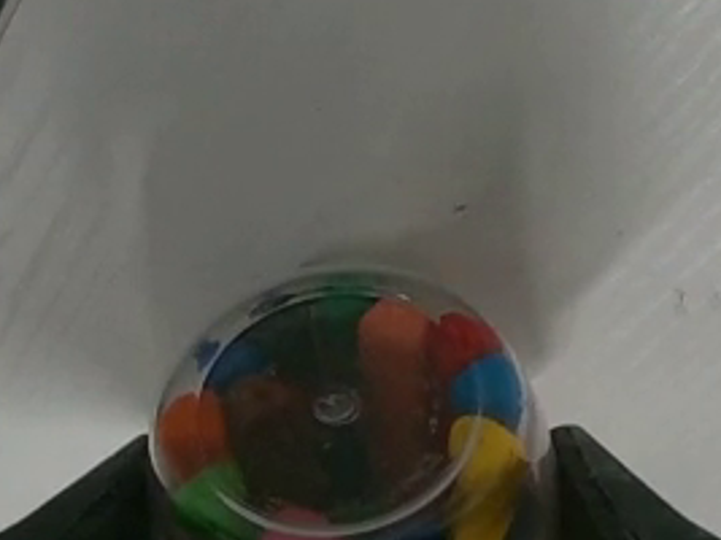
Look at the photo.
- depth reading for the spot at pixel 417,55: 11.7 cm
- depth reading for the spot at pixel 106,182: 12.6 cm
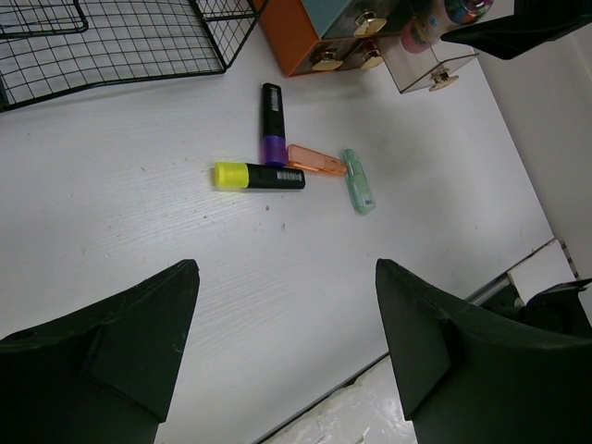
- depth reading for the spot at pixel 370,307: 43.4 cm
- depth reading for the spot at pixel 114,176: 32.9 cm
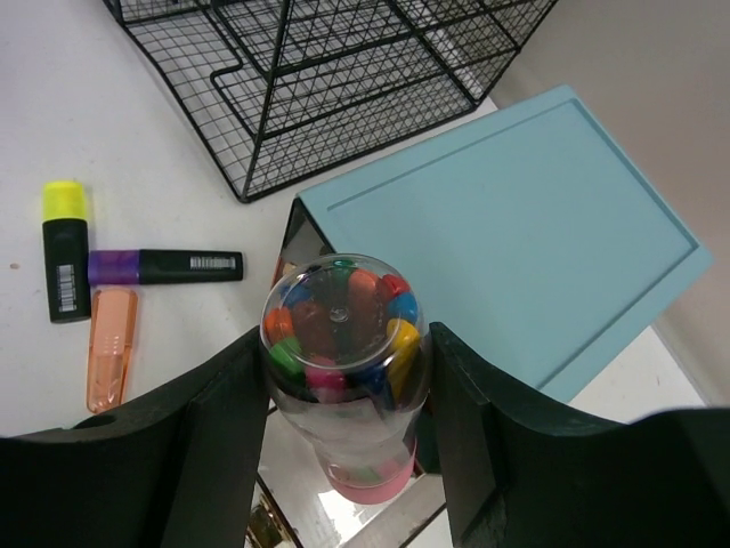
- depth reading for the spot at pixel 462,459: 9.6 cm
- depth reading for the spot at pixel 142,216: 34.8 cm
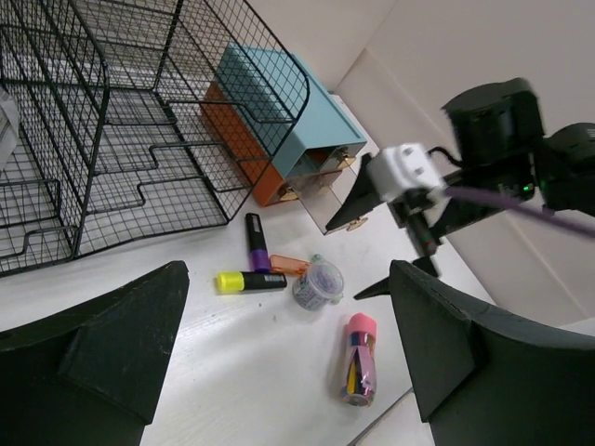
- depth reading for the spot at pixel 183,160: 58.5 cm
- depth reading for the spot at pixel 143,159: 54.3 cm
